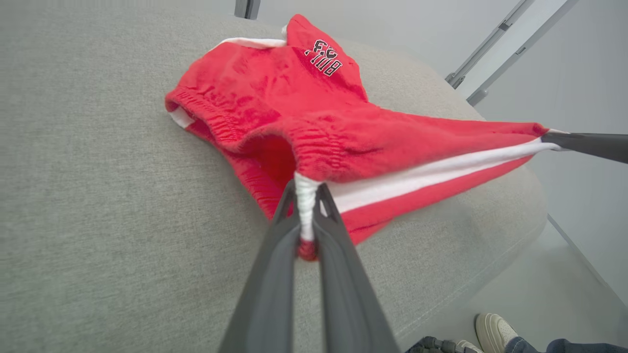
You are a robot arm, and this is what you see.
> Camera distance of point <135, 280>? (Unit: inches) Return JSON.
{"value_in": 5.6}
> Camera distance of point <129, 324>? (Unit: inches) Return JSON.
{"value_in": 5.2}
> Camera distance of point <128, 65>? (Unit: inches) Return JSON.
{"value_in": 8.9}
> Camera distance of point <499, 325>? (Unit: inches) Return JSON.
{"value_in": 23.8}
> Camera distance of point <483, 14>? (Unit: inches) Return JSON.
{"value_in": 35.1}
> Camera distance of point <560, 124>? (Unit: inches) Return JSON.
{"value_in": 33.7}
